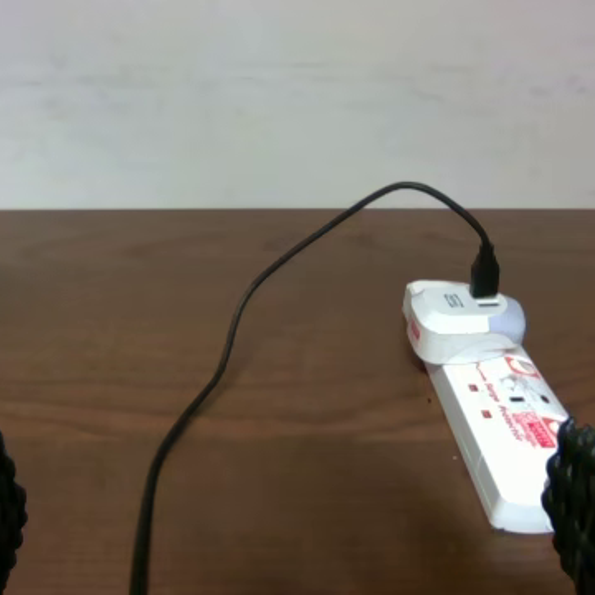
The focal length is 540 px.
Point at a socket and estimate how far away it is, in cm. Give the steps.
Pixel: (503, 420)
Endpoints: (465, 457), (568, 415)
Span in pixels = sqrt((568 - 465)^2 + (457 - 415)^2) = 111 px
True span ≈ 6.5 cm
Distance from the camera = focal length * true span / span in pixels = 540 * 6.5 / 111 = 31.6 cm
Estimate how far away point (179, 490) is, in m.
0.292
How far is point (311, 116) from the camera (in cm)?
56.7
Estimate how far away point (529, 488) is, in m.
0.263
